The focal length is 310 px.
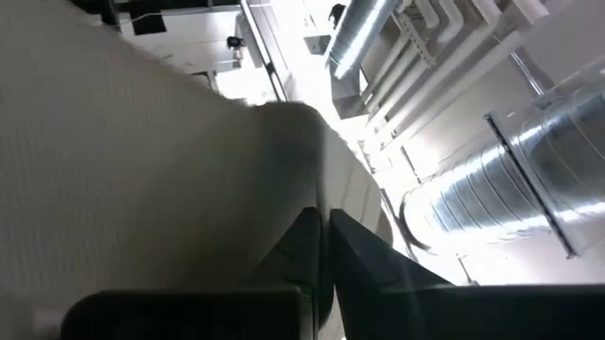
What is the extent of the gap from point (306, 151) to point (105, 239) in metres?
0.07

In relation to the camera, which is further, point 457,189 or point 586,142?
point 457,189

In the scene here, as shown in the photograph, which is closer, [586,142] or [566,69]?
[586,142]

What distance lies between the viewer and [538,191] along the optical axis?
135.7cm

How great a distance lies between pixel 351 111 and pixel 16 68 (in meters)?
2.90

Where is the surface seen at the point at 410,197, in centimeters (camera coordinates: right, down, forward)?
(79.9, 22.2, 223.8)

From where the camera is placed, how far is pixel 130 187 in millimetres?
100

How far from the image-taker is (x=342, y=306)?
8.7 centimetres

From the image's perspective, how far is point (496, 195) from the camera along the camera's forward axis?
1565 mm

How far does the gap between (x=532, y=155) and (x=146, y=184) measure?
1.62 meters

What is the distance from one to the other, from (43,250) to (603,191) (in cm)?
162.3

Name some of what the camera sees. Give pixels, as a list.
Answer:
- grey slide (307, 193)

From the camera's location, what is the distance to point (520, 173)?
1.40m

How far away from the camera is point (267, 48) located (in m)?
3.32

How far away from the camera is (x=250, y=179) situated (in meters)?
0.12

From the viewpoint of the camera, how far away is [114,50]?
0.10m

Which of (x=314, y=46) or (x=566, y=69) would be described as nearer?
(x=566, y=69)

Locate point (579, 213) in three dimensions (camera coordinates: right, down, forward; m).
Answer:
(1.171, 0.197, 1.284)
